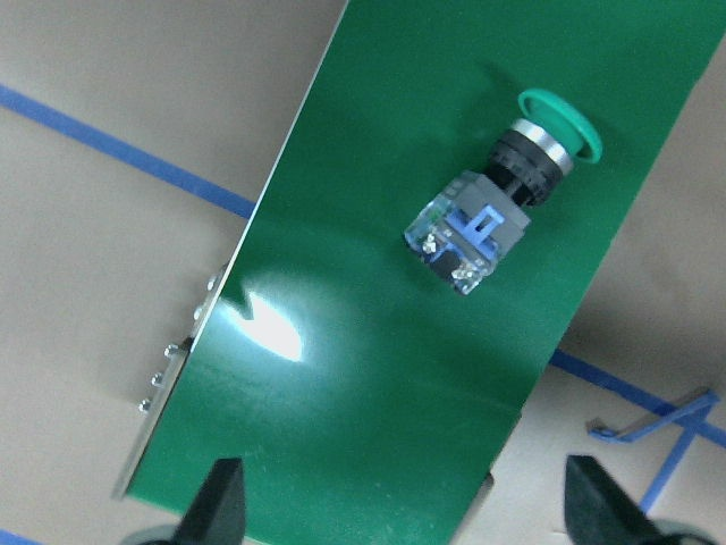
which nearer the spot at pixel <416, 293> vs the spot at pixel <284, 128>	the spot at pixel <416, 293>
direct distance the spot at pixel <508, 445>–the spot at pixel <259, 345>	18.6 cm
proximity winner the spot at pixel <259, 345> vs the spot at pixel <655, 326>	the spot at pixel <259, 345>
farther one between the spot at pixel <438, 262> and the spot at pixel <508, 445>	the spot at pixel <508, 445>
distance from camera to the spot at pixel <708, 414>	34.0 cm
true distance the spot at pixel <284, 128> to the spot at pixel <655, 326>	25.3 cm
